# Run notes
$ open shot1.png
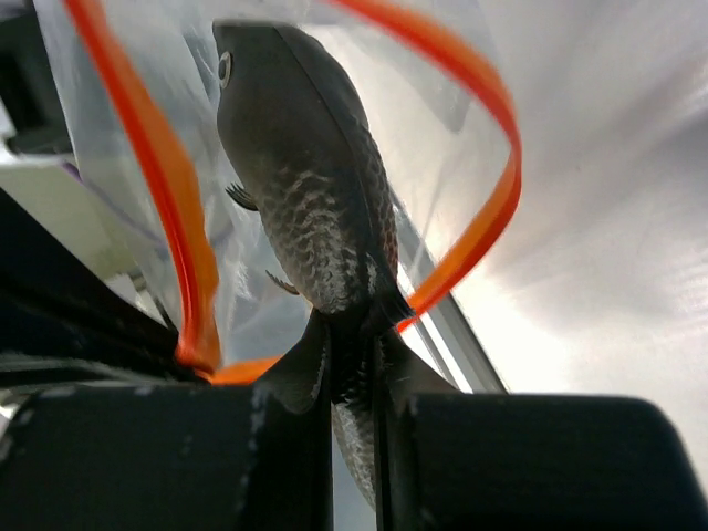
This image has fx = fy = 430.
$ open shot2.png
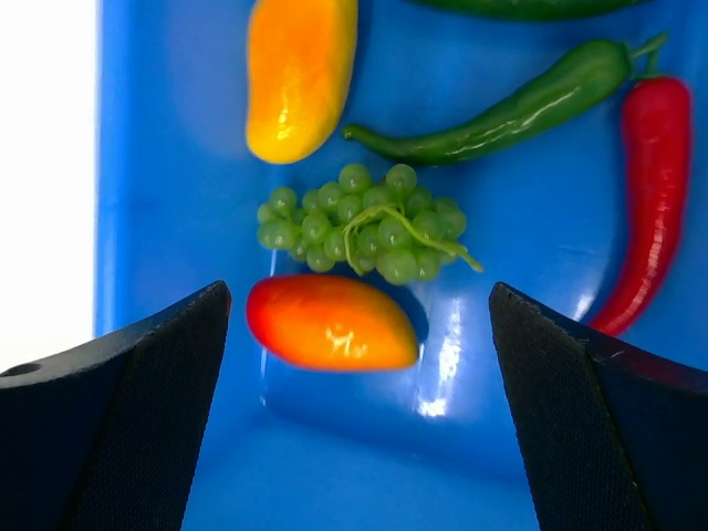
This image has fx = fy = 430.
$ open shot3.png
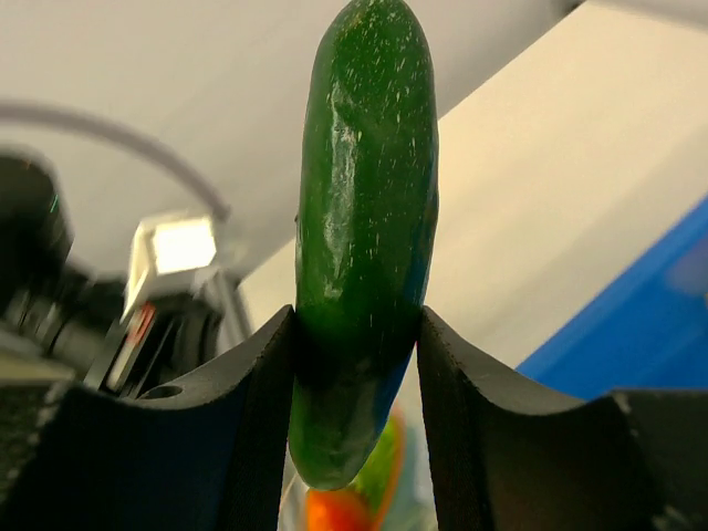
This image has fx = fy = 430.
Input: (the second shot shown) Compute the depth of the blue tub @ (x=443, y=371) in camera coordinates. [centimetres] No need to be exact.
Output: 28
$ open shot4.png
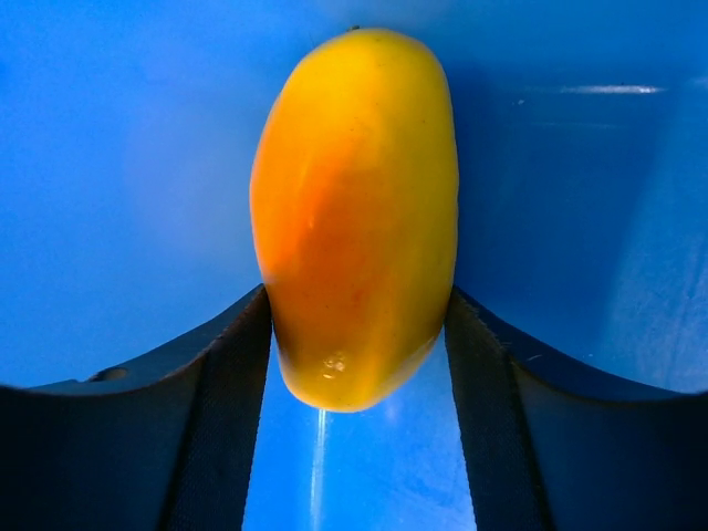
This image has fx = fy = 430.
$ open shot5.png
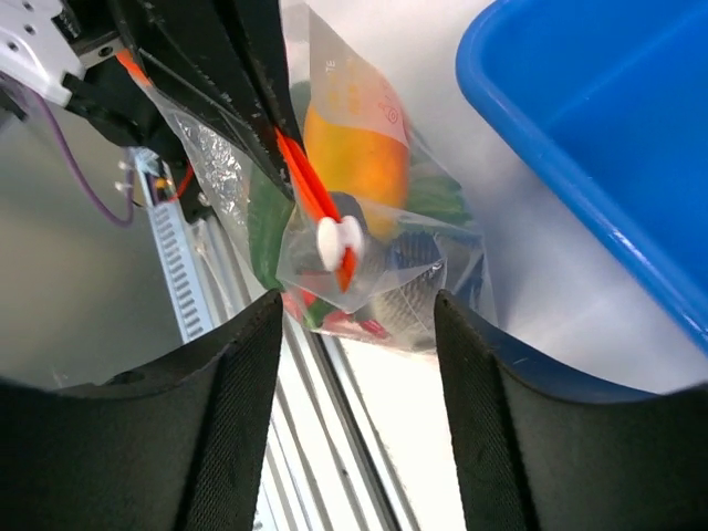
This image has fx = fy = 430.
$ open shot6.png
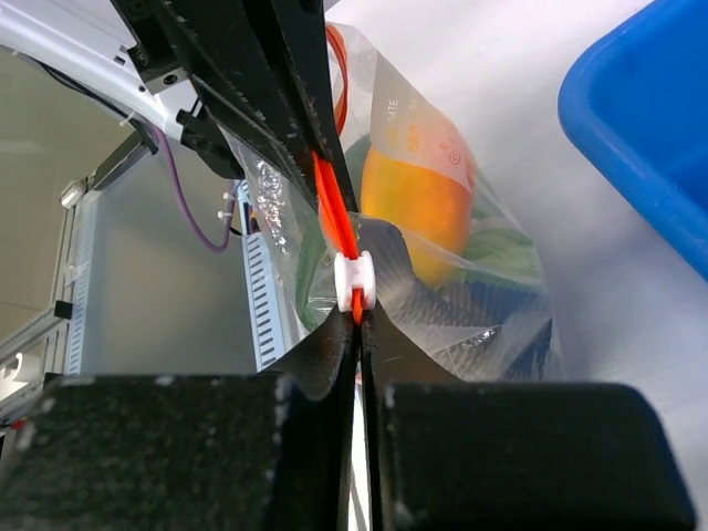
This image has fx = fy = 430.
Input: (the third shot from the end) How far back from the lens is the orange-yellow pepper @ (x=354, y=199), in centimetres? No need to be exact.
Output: 11
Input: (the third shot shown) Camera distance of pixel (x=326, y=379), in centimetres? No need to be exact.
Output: 14
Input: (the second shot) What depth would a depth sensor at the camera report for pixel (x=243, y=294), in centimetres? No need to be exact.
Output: 30
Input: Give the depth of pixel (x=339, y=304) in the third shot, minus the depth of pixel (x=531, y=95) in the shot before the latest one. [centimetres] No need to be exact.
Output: -19
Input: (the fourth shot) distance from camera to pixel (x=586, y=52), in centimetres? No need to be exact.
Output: 11
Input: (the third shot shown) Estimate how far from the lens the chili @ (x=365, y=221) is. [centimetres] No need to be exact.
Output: 12
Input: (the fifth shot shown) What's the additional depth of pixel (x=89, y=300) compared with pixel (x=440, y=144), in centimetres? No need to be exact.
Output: 13
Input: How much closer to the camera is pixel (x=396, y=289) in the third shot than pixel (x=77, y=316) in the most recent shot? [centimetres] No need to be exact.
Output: 58
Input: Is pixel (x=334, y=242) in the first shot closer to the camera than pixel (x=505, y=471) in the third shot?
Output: No.
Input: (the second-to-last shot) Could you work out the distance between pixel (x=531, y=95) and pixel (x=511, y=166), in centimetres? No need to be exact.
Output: 6
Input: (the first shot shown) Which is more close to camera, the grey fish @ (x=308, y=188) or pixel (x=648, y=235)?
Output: grey fish @ (x=308, y=188)
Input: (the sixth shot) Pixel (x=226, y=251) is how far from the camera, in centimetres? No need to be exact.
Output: 56
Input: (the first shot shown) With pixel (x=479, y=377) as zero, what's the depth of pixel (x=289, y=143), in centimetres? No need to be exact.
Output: -16
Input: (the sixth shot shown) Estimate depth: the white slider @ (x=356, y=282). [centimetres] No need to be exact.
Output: 13
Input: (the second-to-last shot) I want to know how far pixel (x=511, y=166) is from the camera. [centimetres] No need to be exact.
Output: 36
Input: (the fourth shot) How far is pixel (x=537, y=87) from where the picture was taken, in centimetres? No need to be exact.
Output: 13
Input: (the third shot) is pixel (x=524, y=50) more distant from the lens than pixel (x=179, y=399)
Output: Yes.
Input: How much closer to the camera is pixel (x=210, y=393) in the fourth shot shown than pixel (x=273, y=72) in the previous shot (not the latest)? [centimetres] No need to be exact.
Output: 8
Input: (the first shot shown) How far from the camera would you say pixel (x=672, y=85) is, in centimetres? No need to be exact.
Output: 15
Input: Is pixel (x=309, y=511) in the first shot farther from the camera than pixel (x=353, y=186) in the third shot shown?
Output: No.
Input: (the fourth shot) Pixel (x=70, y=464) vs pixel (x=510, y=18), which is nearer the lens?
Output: pixel (x=70, y=464)
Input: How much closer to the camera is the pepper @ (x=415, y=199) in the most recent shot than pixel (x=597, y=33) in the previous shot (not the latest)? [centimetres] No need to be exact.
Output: 10
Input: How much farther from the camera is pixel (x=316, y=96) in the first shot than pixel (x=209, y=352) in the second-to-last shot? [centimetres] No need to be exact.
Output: 3
